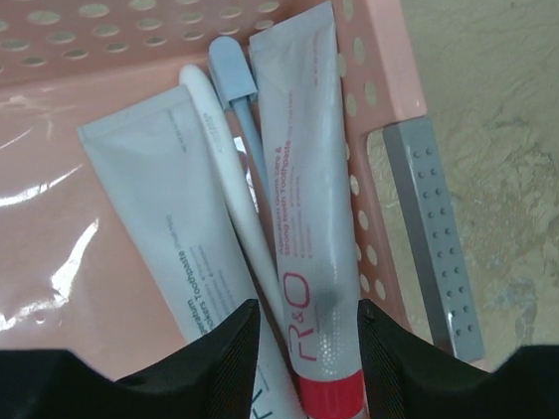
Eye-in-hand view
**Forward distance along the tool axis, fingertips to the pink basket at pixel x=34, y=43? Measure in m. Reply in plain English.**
Projected onto the approach axis, the distance from the fingertips to the pink basket at pixel x=34, y=43 comes to 0.06 metres.

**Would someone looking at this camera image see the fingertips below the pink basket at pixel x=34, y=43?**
Yes.

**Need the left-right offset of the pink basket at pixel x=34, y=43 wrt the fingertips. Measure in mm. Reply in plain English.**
In the left-right direction, the pink basket at pixel x=34, y=43 is displaced from the claw by 93 millimetres to the left.

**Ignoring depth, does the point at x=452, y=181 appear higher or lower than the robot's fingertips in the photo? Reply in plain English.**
In the photo, the point at x=452, y=181 appears higher than the robot's fingertips.

